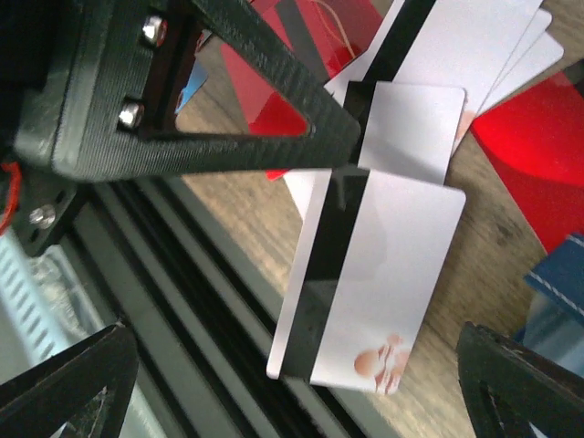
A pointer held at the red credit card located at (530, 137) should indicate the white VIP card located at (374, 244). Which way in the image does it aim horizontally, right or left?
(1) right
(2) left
2

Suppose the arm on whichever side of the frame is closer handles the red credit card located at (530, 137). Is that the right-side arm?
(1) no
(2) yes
2

